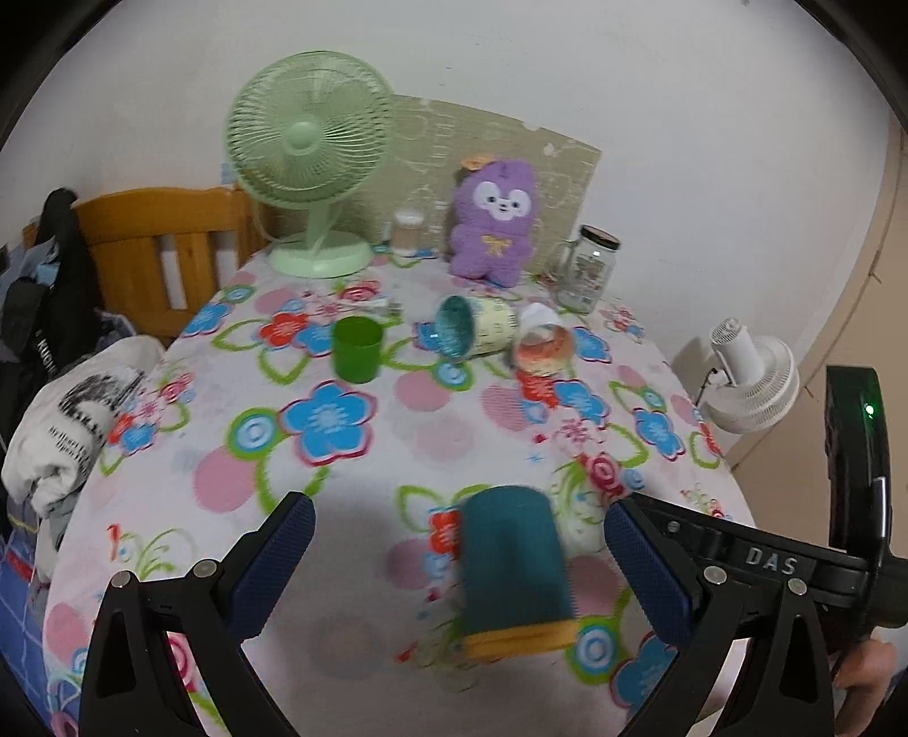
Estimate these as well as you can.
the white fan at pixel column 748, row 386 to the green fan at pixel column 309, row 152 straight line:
95.4 centimetres
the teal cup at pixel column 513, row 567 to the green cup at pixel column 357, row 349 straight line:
21.7 centimetres
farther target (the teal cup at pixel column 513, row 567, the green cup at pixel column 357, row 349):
The green cup
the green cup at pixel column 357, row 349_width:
4.7 centimetres
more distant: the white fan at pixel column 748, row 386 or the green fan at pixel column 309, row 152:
The white fan
